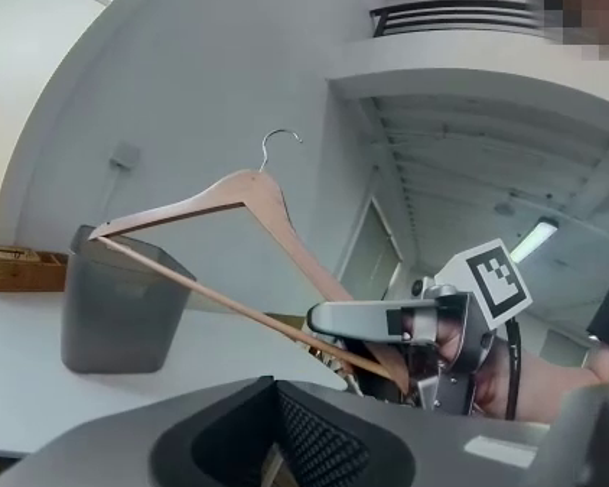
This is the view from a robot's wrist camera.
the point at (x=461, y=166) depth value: 209 centimeters
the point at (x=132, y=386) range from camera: 29 centimeters
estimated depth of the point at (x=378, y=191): 282 centimeters
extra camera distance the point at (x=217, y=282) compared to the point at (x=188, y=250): 17 centimeters
